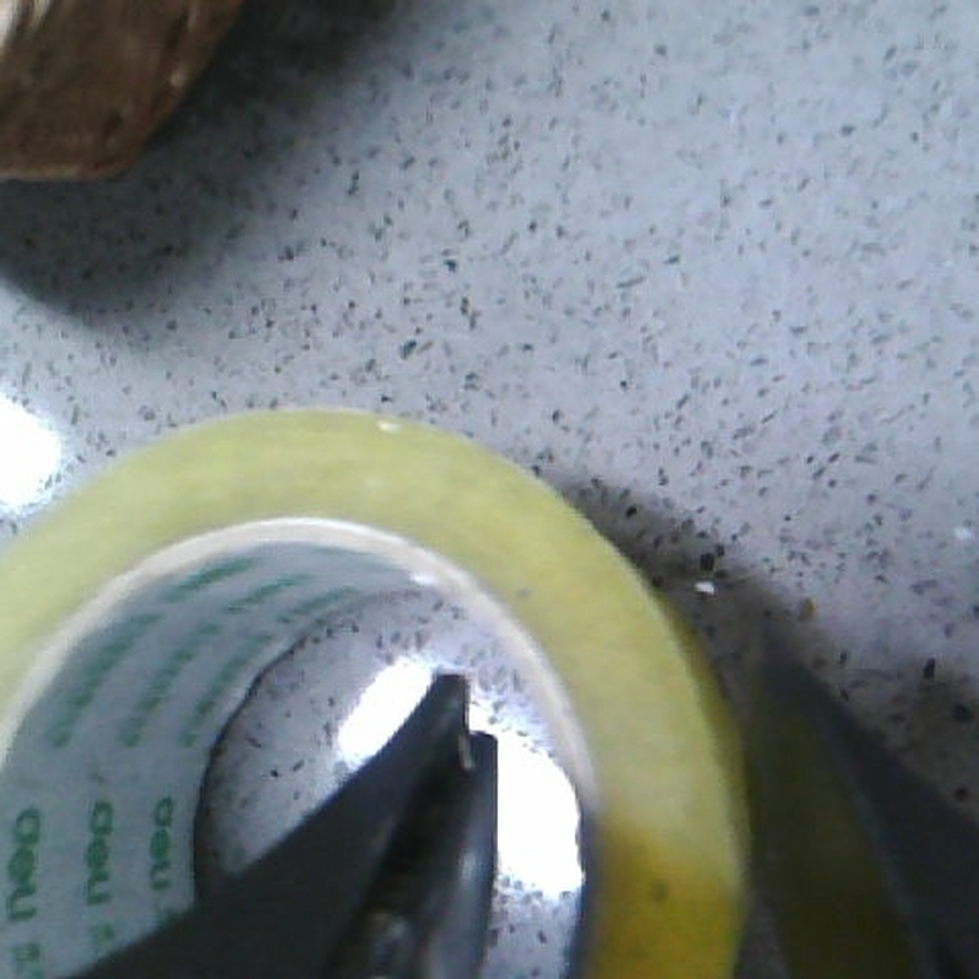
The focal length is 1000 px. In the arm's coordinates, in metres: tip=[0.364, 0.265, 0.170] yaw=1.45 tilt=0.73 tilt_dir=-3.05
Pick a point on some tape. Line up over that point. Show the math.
Tape: at (655, 676)
Spot straight below the gripper: (623, 741)
Offset right in the picture ≈ 0.004 m
Offset up in the picture ≈ 0.007 m
Picture right, in the arm's axes = (cos(yaw), sin(yaw)) = (cos(1.45), sin(1.45)) = (0.121, 0.993)
Picture up, in the arm's axes = (-sin(yaw), cos(yaw)) = (-0.993, 0.121)
Move = offset right × picture right + offset up × picture up = 0.004 × (0.121, 0.993) + 0.007 × (-0.993, 0.121) = (-0.006, 0.005) m
Goal = tip + move = (0.364, 0.265) + (-0.006, 0.005) = (0.358, 0.270) m
Length of the move = √((-0.006)² + 0.005²) = 0.008 m
Lined up already (within 0.02 m)? 0.008 < 0.02, so yes
